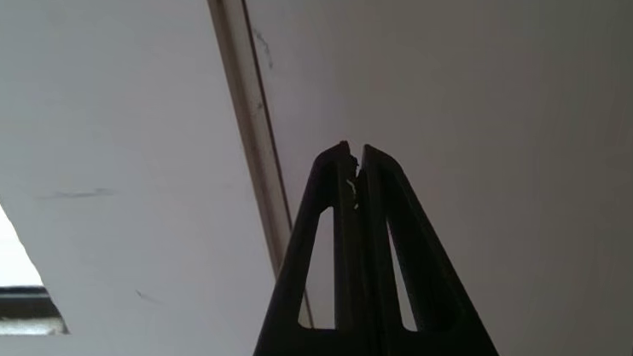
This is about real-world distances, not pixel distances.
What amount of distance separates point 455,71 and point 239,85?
0.261m

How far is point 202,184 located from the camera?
2.490ft

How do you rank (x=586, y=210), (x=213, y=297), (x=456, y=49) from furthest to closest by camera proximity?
(x=213, y=297), (x=586, y=210), (x=456, y=49)

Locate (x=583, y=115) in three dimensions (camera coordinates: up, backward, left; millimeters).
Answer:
(74, -671, -316)

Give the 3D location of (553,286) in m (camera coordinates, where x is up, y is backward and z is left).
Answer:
(-0.157, -0.808, -0.340)

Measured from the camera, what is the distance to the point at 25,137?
0.754 metres

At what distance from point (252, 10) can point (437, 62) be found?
0.223 m

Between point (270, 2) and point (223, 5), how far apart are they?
0.179 feet

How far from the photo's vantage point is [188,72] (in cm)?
67.5

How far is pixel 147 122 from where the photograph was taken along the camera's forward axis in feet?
2.353

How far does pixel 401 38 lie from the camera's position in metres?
0.650

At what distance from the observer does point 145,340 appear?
942 mm

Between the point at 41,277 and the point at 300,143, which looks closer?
the point at 300,143

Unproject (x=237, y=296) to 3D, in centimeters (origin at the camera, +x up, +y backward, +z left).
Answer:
(-18.4, -86.1, 12.2)

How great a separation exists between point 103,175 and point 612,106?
65.4 centimetres

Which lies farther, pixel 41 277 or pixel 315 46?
pixel 41 277

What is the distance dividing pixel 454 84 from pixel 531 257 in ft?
0.935

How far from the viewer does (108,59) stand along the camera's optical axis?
677mm

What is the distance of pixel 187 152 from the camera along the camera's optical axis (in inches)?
28.95

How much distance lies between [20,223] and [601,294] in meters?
0.863

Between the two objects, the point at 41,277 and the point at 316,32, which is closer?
the point at 316,32

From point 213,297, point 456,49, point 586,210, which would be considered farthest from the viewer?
point 213,297

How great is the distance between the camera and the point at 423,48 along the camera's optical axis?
65.3cm
